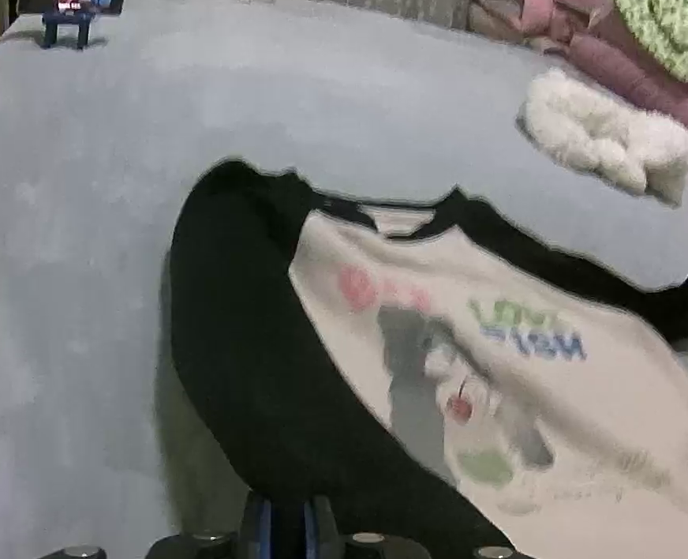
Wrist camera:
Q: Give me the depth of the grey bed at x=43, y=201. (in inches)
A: roughly 14.8 in
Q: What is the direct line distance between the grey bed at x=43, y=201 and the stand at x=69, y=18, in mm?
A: roughly 540 mm
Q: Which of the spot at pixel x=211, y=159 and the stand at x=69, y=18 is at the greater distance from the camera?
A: the stand at x=69, y=18
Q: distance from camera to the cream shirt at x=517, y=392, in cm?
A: roughly 33.8 cm
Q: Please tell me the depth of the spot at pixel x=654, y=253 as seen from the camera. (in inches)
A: roughly 24.1 in
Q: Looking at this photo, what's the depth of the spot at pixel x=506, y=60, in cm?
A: roughly 139.7 cm
